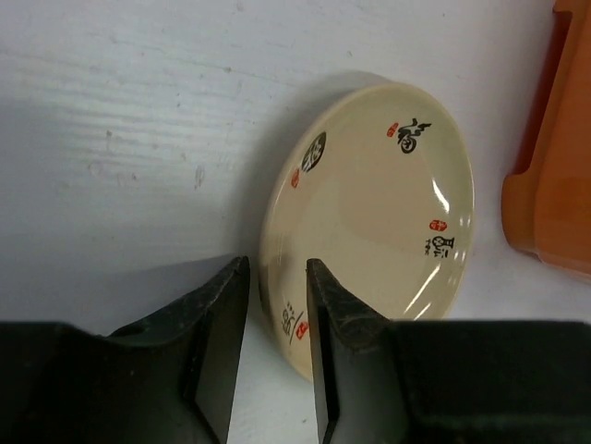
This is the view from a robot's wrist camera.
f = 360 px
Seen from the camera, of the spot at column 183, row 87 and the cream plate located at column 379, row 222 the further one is the cream plate located at column 379, row 222.
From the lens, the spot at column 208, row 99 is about 13 centimeters away.
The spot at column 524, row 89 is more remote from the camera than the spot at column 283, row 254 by 11 centimeters.
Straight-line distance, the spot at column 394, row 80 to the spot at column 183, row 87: 11 centimeters.
